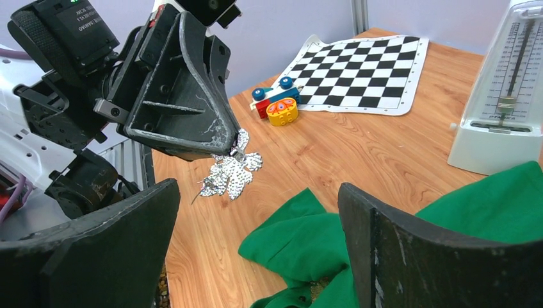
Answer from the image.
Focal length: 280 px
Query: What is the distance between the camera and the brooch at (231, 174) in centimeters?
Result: 14.4 centimetres
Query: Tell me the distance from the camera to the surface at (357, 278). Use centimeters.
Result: 11.5 centimetres
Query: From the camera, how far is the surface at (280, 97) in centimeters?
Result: 58.2 centimetres
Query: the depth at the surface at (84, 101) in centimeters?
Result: 26.7 centimetres
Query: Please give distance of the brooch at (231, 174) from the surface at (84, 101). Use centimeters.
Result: 21.1 centimetres
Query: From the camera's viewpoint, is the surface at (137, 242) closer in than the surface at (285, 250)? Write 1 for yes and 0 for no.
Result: 1
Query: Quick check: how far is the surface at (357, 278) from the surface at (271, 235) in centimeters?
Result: 23.2 centimetres
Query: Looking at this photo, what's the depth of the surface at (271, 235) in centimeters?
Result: 34.0 centimetres
